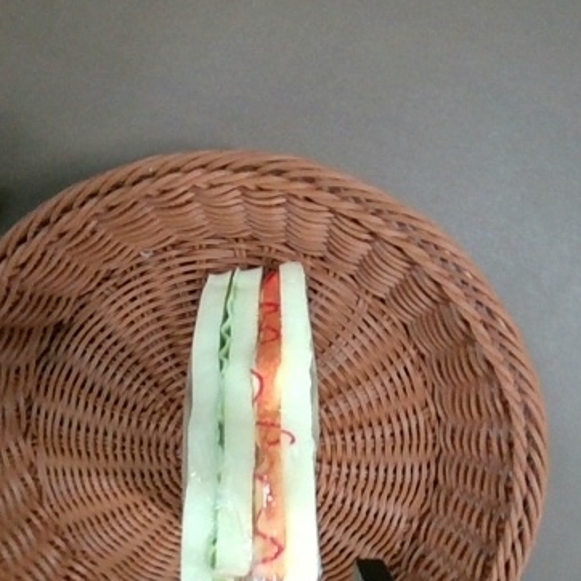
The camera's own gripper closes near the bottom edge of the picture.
fingertip distance (the basket at (28,426)) ... 20.6 centimetres.
